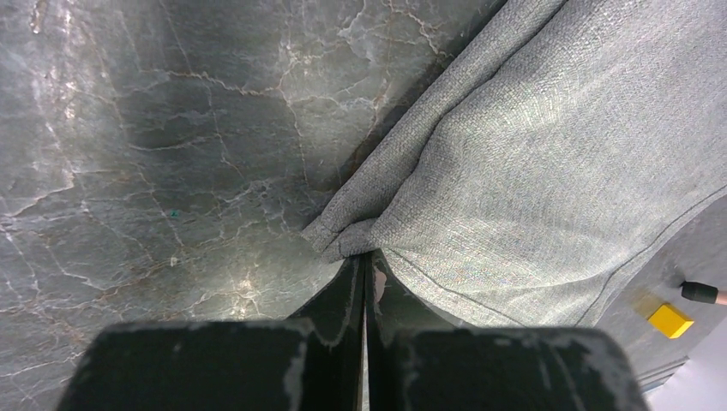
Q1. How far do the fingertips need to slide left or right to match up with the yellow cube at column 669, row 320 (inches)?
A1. About 12.7 in to the right, I think.

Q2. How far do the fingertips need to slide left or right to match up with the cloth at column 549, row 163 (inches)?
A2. About 3.3 in to the right, I think.

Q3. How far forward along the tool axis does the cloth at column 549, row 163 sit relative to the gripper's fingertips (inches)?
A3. Roughly 1.5 in.

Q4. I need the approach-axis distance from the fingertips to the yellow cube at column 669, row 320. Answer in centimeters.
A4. About 7.2 cm, forward only.

